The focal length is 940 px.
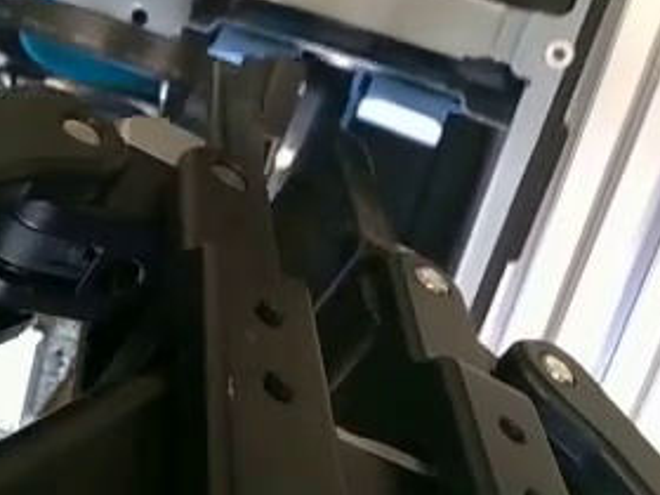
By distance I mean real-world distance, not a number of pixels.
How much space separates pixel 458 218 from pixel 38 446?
121 mm

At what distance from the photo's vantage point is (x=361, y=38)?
18.0cm

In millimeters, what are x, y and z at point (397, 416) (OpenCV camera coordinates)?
(7, 18, 106)

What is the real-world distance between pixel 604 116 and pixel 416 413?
0.260 meters

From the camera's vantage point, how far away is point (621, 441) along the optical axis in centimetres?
11.1

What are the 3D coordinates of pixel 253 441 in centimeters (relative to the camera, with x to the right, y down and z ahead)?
(-0.6, 1.6, 7.6)

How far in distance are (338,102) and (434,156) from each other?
0.086ft

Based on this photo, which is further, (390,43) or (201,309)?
(390,43)

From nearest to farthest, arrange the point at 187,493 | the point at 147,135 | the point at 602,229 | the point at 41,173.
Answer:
the point at 187,493, the point at 41,173, the point at 147,135, the point at 602,229

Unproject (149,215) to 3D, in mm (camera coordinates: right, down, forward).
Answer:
(-22, -4, 113)

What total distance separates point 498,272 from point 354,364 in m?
0.067

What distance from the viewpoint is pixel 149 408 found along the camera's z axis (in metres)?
0.083

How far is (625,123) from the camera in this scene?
338 millimetres

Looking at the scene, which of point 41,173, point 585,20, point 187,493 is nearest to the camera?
point 187,493

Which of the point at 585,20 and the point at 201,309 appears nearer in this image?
the point at 201,309

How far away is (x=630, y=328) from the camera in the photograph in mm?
362

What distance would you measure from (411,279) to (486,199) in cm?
5.5

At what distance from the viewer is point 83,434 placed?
0.251ft

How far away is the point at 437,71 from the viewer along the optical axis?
0.179m

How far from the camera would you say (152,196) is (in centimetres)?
11.5

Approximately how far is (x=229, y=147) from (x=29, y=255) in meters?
0.033

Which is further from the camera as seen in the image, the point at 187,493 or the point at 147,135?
the point at 147,135

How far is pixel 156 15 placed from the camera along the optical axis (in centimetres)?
24.1
